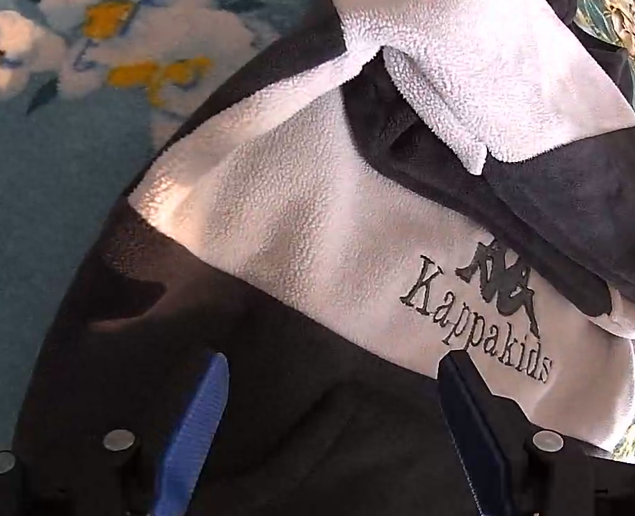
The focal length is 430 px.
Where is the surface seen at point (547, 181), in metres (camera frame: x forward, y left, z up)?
(0.181, -0.109, 0.035)

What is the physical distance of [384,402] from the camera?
0.562ft

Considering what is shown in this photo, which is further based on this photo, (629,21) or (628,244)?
(629,21)

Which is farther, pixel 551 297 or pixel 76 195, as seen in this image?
pixel 551 297

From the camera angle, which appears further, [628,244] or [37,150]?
[628,244]

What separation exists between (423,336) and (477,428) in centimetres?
10.8

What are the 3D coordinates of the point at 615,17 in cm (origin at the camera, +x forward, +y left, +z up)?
(32.9, -32.6, 26.1)

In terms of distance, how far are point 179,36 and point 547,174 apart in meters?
0.178

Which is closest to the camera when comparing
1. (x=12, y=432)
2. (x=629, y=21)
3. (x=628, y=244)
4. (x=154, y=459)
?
(x=154, y=459)

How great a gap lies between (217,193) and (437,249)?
4.13 inches

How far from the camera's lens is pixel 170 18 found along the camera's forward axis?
158mm

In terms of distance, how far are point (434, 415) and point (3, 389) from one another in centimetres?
18.4

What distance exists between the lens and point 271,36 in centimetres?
17.7

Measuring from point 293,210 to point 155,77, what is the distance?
0.081 meters

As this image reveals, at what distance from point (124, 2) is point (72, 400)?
0.160m

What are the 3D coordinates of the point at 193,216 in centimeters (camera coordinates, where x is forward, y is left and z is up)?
(13.5, 4.0, 1.3)

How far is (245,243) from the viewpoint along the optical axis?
0.150 meters

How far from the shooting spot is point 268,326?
15.3cm

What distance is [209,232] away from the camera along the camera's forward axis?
142 millimetres

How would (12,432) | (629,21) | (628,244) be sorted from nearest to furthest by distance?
(12,432), (628,244), (629,21)

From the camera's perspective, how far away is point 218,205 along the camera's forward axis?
144 millimetres

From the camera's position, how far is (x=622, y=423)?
0.230 meters

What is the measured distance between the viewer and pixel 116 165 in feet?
0.497
